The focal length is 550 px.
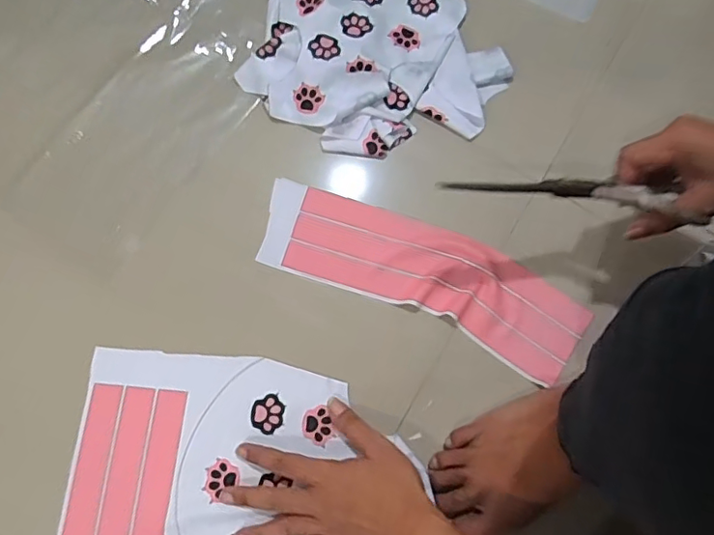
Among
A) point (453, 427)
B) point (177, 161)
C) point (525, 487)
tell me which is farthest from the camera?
point (177, 161)

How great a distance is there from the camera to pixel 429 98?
628mm

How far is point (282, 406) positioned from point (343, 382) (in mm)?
66

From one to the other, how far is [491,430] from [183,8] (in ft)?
1.908

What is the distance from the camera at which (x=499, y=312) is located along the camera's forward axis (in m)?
0.586

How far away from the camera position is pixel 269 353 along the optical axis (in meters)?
0.574

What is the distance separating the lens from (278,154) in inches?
24.38

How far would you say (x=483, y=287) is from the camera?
591 mm

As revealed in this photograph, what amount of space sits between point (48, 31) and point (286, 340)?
49.0cm

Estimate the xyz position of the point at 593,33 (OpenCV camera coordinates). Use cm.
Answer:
(29.5, -29.3, 66.5)

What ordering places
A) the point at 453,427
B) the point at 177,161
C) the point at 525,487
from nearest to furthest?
the point at 525,487, the point at 453,427, the point at 177,161

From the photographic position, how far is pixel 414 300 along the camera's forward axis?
22.85 inches

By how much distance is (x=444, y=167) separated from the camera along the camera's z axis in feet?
2.054

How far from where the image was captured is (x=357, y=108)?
2.014 feet

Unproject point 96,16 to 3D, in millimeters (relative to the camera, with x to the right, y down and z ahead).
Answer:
(-329, -317, 668)

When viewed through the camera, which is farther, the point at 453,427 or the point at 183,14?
the point at 183,14

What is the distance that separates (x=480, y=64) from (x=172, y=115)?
36.8 cm

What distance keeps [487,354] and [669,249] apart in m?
0.239

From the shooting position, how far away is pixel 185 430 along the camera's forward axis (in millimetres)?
559

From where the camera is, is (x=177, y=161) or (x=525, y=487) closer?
(x=525, y=487)

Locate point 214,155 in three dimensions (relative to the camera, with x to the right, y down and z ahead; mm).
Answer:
(-164, -129, 619)

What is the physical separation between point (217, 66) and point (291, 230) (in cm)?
22.0
